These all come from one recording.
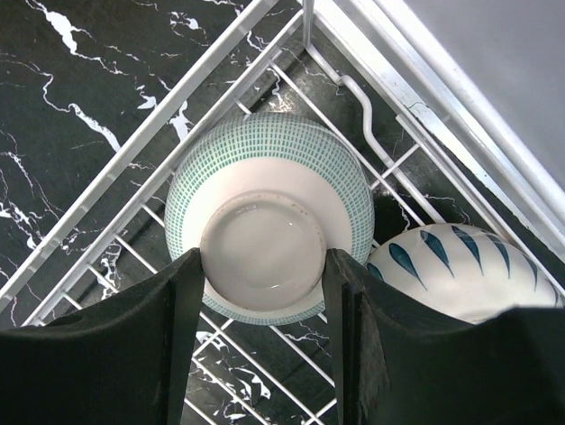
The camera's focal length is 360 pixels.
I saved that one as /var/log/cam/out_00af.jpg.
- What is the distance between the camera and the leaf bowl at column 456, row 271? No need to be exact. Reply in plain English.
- 17 cm or so.
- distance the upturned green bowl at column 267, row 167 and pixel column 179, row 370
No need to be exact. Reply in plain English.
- 8 cm or so.
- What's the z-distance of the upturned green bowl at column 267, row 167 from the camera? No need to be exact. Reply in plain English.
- 14 cm from the camera.
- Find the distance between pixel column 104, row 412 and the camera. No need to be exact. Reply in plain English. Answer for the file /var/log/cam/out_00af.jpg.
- Pixel column 104, row 412 sits about 7 cm away.
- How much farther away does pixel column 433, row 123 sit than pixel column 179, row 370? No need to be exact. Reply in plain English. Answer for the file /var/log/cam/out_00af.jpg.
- by 12 cm
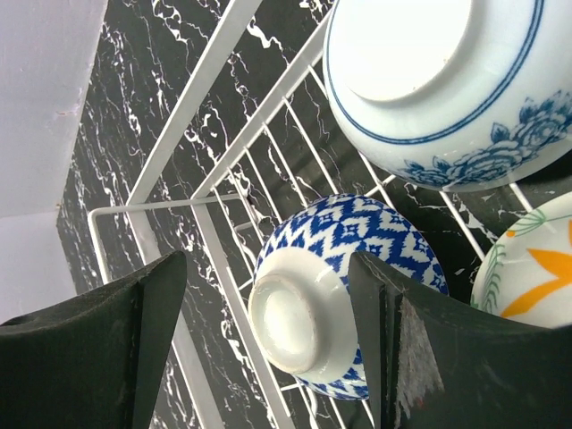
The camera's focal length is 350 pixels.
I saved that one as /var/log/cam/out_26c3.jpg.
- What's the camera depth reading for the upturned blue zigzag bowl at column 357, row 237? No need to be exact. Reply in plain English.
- Close to 16 cm.
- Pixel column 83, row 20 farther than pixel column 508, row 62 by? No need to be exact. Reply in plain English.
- Looks like 43 cm.
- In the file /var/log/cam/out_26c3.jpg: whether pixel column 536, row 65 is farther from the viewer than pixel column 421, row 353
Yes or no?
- Yes.
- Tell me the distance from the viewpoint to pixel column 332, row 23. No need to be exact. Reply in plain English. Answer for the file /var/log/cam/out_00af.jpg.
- Somewhere near 21 cm.
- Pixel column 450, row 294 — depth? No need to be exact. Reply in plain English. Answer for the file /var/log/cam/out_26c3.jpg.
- Roughly 21 cm from the viewpoint.
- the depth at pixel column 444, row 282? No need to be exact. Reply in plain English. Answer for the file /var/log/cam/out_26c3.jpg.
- About 15 cm.
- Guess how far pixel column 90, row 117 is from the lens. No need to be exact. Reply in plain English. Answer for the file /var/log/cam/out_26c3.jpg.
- Roughly 62 cm from the viewpoint.
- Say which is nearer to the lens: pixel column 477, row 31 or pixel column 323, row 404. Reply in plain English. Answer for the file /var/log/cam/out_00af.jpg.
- The nearer one is pixel column 477, row 31.
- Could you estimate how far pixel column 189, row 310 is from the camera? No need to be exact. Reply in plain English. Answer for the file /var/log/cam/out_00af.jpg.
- 12 cm.
